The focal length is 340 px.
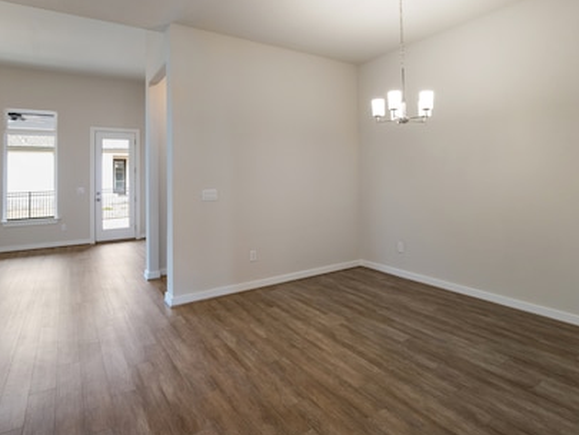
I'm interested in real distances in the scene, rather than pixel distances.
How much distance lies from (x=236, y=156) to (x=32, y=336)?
2594mm

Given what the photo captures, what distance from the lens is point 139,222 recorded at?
7.89 m

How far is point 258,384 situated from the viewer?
2.41 meters

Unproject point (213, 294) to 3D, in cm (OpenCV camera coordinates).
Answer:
(-87, 87, 411)

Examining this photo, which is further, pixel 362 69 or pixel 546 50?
pixel 362 69

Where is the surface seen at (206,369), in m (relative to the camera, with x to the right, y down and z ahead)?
(-0.59, 1.09, 2.61)

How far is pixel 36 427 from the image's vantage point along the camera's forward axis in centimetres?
210

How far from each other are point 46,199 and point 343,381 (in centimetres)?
722

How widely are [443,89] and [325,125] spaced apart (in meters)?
1.66

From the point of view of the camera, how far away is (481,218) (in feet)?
12.0

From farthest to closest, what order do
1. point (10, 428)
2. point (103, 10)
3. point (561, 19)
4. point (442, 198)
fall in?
point (442, 198) > point (103, 10) > point (561, 19) > point (10, 428)

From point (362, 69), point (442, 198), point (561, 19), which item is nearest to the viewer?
point (561, 19)

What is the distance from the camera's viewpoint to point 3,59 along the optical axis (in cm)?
599

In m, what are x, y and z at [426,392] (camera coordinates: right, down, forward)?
(0.90, 1.11, 2.23)

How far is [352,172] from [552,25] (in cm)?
291

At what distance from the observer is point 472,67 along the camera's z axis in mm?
3532

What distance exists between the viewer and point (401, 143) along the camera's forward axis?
4436mm

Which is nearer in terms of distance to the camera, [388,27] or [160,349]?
[160,349]

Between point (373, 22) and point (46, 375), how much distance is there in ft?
14.4

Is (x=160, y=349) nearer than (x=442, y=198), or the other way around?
(x=160, y=349)

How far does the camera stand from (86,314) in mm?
3711

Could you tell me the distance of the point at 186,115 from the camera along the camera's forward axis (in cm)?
379

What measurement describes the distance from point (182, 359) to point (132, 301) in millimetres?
1634
